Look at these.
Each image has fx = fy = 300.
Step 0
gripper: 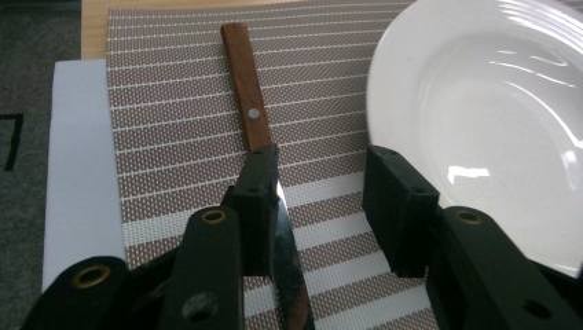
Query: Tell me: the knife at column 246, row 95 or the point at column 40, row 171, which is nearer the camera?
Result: The knife at column 246, row 95
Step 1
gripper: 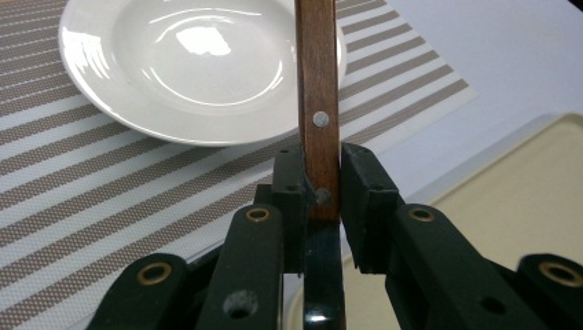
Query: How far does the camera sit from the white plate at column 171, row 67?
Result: 0.241 metres
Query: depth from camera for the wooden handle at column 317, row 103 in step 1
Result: 0.103 metres
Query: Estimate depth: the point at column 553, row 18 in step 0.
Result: 0.198 metres
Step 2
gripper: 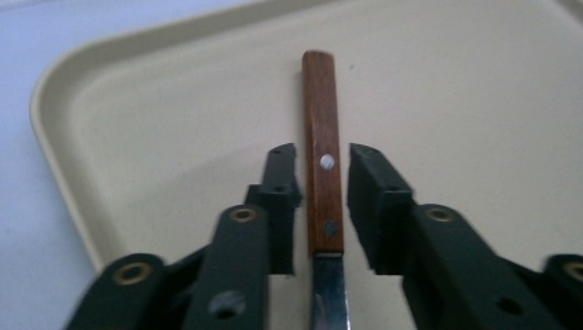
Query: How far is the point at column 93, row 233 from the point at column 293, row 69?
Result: 0.120 metres
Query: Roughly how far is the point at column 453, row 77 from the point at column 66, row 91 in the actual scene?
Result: 0.212 metres
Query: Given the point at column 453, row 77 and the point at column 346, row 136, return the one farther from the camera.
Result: The point at column 453, row 77
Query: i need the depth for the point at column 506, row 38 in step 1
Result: 0.372 metres
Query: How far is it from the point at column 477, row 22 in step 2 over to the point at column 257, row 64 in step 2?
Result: 0.184 metres
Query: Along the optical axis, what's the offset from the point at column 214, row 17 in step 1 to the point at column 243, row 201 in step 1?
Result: -0.063 metres
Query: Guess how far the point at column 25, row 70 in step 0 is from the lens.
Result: 0.870 metres
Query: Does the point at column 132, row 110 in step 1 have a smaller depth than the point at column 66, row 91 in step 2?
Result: No
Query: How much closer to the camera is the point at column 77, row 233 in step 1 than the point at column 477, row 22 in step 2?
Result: 0.047 metres
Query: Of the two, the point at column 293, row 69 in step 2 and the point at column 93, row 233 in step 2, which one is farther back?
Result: The point at column 293, row 69 in step 2
